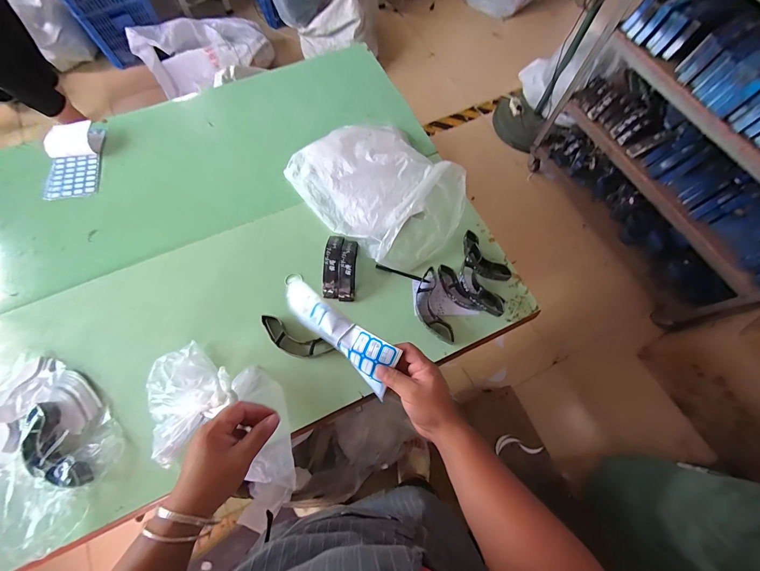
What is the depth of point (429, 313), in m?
0.75
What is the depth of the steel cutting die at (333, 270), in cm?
78.4
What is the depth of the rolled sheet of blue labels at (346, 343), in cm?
45.6
